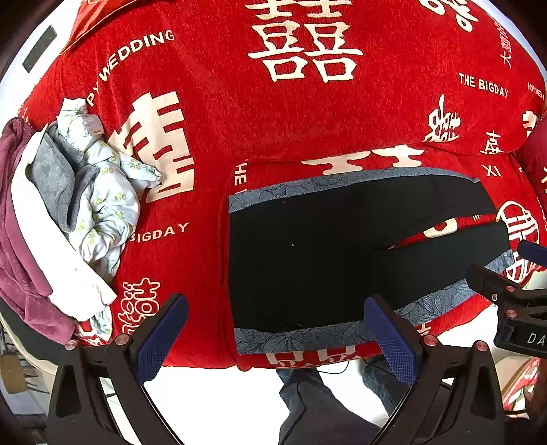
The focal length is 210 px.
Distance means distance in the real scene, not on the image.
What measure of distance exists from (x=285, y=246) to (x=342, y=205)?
0.158 m

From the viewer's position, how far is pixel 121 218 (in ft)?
1.395

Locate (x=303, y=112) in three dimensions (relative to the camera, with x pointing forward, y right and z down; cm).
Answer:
(46.8, 7.8, -30.0)

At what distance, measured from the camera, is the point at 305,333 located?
338 millimetres

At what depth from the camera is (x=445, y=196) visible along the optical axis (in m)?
0.422

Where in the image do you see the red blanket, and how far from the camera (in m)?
(308, 113), 0.469 m

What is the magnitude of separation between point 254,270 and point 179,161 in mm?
387

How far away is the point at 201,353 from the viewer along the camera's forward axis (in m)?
0.351

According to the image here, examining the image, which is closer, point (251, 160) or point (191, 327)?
point (191, 327)

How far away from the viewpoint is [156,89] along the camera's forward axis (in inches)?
16.20

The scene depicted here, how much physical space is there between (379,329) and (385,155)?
570mm

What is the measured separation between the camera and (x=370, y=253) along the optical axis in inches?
15.20

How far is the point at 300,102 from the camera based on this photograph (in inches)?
17.82

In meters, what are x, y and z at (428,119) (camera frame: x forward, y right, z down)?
(0.433, 0.460, -0.331)

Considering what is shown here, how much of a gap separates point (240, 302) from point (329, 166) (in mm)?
393

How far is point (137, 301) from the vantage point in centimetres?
39.2

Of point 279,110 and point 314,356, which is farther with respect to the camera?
point 279,110
